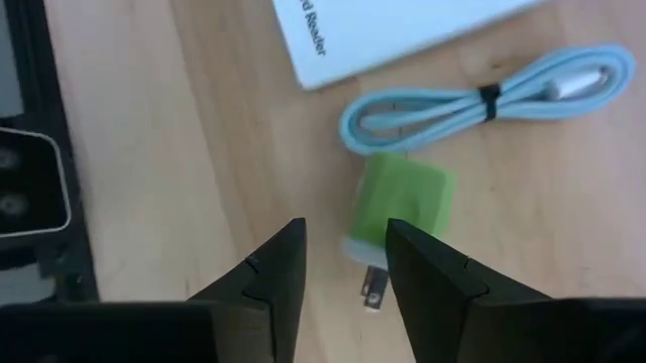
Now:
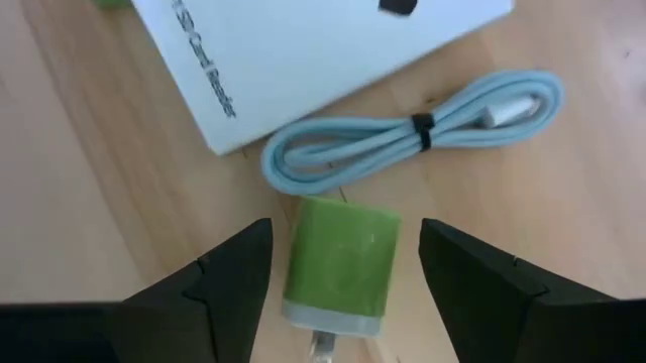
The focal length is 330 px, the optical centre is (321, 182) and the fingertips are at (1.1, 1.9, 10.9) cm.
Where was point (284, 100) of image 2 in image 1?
[369, 45]
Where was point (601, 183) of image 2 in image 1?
out of view
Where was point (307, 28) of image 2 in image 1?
out of view
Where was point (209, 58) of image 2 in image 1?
[310, 3]
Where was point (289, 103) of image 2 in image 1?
[373, 48]
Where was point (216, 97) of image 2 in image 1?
[310, 36]
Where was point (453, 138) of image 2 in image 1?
[519, 109]
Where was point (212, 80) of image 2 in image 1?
[309, 21]
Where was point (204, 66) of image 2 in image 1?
[305, 8]
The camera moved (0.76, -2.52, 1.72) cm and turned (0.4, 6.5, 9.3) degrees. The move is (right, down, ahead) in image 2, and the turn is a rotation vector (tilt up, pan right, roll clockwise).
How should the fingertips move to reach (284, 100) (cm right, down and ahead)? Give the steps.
Same point in image 1: (369, 45)
Lens distortion: small
Without the rotation = (369, 45) rotated by (-0.4, -6.5, -9.3) degrees = (309, 46)
Disparity in y = 46 - 100 = -54 px
Pixels from centre = 46 - 182 = -136 px
Depth = (focal length * move down - pixels from centre * move ahead) / disparity = (330 * (-2.52) - (-136) * 1.72) / (-54) = (-831.6 - (-233.92)) / (-54) = -597.68 / (-54) = 11.1 cm
Right of the camera = (x - centre x) * depth / focal length = (284 - 321) * 11.1 / 330 = -1.2 cm
Down from the camera = (y - centre y) * depth / focal length = (100 - 182) * 11.1 / 330 = -2.8 cm
From the fingertips = (right, down, depth) - fingertips = (-1.2, -2.8, 11.1) - (1.1, 1.9, 10.9) = (-2.3, -4.7, 0.2) cm
Would the fingertips close on that exact spot? no
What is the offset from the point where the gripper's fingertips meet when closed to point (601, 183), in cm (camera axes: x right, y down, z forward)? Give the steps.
Same point in image 1: out of view, so can't triangulate
Estimated depth ≈ 12.8 cm
Right of the camera = (x - centre x) * depth / focal length = (601 - 321) * 12.8 / 330 = 10.9 cm
Down from the camera = (y - centre y) * depth / focal length = (183 - 182) * 12.8 / 330 = 0.0 cm
From the fingertips = (right, down, depth) - fingertips = (10.9, 0.0, 12.8) - (1.1, 1.9, 10.9) = (9.8, -1.9, 1.9) cm
Would the fingertips close on that exact spot? no
